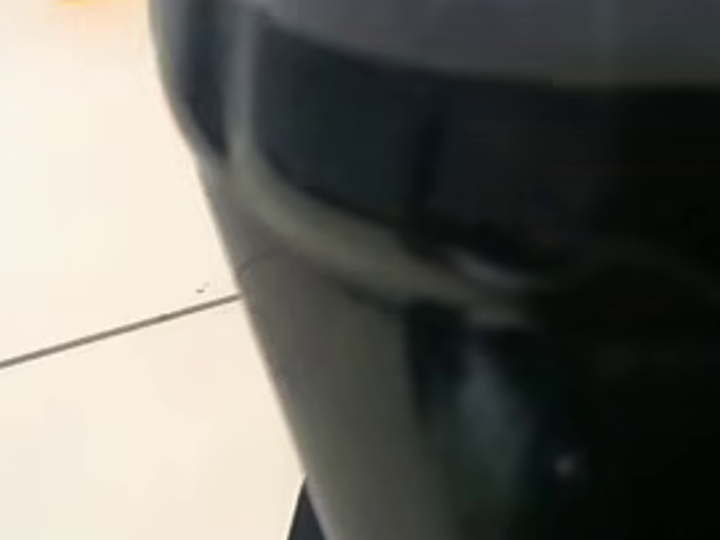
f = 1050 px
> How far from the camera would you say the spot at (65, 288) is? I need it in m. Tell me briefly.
The spot at (65, 288) sits 0.269 meters from the camera.
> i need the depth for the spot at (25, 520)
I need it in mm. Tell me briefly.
From the lens, the spot at (25, 520) is about 212 millimeters away.
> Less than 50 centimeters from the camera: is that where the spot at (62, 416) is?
Yep
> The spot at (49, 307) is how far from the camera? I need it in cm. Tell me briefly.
The camera sees the spot at (49, 307) at a depth of 26.5 centimeters.
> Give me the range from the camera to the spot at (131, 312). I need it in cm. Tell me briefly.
Seen from the camera, the spot at (131, 312) lies at a depth of 25.3 centimeters.
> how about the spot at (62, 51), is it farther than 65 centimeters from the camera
Nope
